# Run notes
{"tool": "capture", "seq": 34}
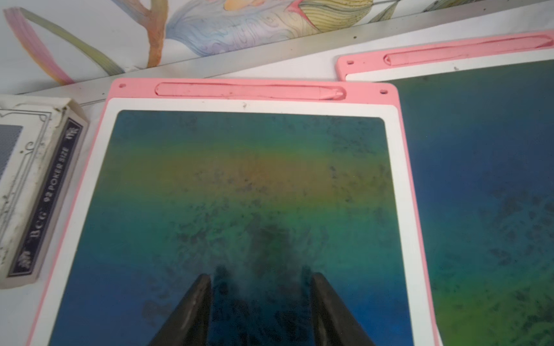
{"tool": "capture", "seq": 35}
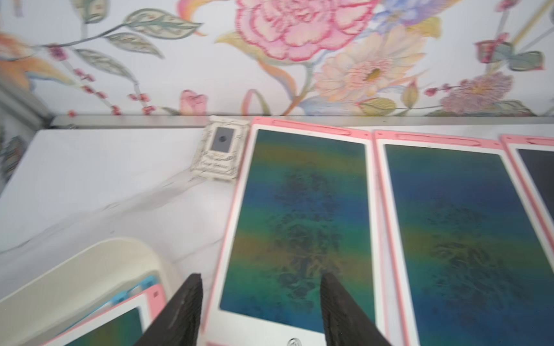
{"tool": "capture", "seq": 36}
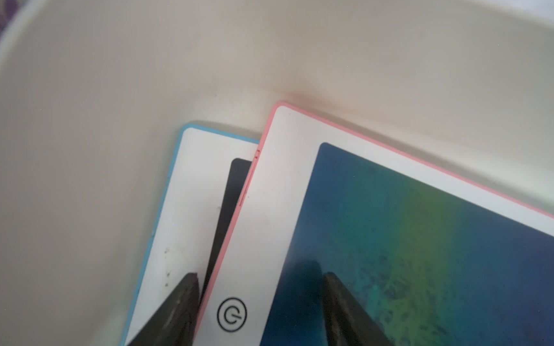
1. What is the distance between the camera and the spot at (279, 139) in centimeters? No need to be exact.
10
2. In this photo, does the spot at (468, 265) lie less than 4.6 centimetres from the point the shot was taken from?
no
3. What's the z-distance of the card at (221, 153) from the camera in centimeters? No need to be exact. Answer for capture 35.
30
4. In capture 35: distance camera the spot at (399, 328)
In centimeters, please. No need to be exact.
24
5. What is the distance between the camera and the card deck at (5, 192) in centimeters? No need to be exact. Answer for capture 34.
10
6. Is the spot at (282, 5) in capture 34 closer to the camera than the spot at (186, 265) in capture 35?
yes
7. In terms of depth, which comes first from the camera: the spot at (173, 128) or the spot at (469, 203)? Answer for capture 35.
spot at (469, 203)
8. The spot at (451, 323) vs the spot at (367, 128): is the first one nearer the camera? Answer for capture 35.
yes
